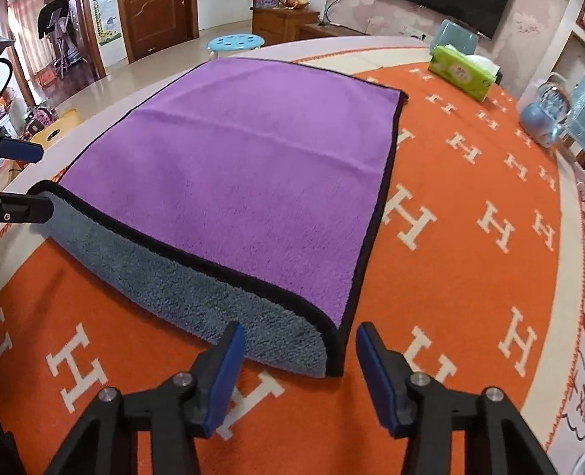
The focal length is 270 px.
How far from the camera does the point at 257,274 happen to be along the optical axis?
0.527 feet

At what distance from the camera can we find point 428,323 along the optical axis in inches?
6.15

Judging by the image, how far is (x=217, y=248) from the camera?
167mm

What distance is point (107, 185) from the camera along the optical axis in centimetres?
18.7

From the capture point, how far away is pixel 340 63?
0.36 meters

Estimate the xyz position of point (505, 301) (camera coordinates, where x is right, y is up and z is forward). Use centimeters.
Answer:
(18.2, -5.1, 16.9)

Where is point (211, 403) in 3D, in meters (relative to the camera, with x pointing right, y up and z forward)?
(-0.025, -0.049, 0.066)

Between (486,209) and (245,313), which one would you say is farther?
(486,209)

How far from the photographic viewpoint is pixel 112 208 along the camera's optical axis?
176mm

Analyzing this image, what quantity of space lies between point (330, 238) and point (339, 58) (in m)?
0.37

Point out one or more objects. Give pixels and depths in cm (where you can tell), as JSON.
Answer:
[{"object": "blue globe ornament", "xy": [545, 111]}, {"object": "orange tablecloth", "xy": [452, 298], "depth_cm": 16.7}, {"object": "green tissue box", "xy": [462, 72], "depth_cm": 37.3}]

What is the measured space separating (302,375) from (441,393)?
0.09 meters

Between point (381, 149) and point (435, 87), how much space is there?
0.29 meters

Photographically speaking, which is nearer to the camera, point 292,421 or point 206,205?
point 292,421

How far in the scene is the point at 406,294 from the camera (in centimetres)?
16.7

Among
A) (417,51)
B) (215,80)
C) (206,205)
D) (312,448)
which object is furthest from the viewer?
(417,51)

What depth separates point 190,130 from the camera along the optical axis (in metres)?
0.23

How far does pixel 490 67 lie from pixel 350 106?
1.383 feet
